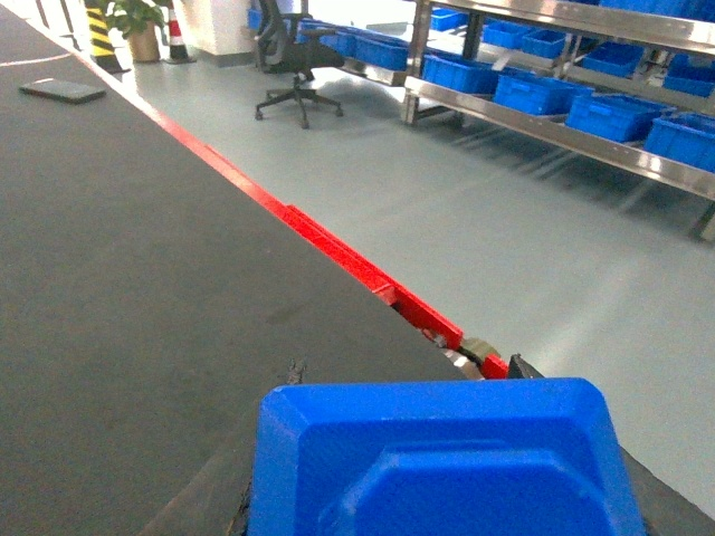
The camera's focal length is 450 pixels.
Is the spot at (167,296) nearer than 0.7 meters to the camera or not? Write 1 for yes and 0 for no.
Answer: 1
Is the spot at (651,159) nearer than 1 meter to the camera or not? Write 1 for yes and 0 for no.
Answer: 0
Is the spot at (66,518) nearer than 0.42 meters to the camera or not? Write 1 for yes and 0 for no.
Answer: 1
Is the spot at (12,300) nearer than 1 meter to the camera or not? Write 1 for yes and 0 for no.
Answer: 1
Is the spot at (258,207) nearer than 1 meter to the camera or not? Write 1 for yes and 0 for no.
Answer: 1
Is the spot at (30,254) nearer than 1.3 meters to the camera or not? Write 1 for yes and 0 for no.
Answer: 1
